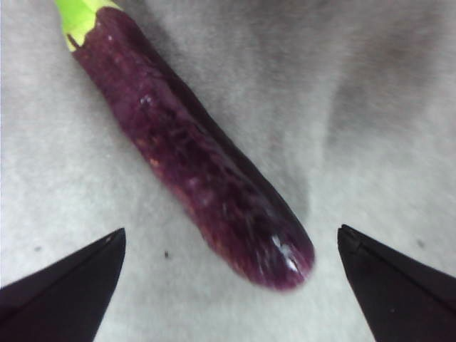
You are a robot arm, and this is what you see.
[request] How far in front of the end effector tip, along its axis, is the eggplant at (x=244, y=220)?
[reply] 12 millimetres
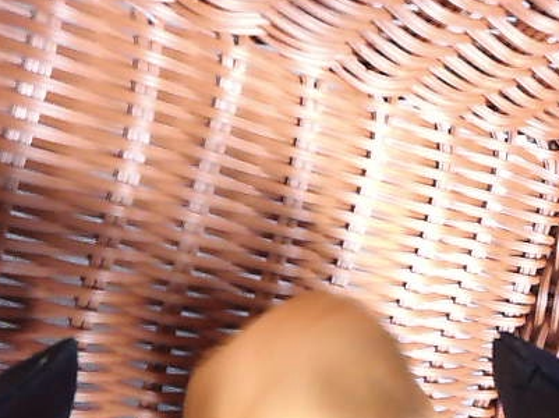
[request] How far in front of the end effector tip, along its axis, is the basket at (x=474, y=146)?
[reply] 78 millimetres
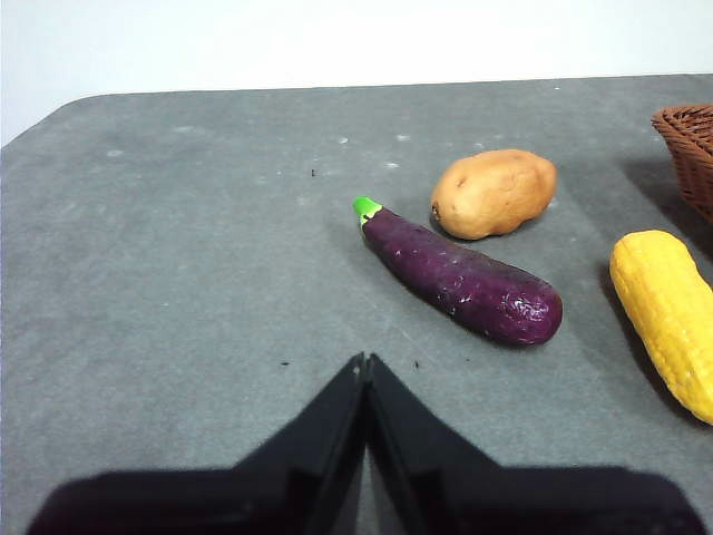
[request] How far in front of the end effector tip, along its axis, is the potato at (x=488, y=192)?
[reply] 231 millimetres
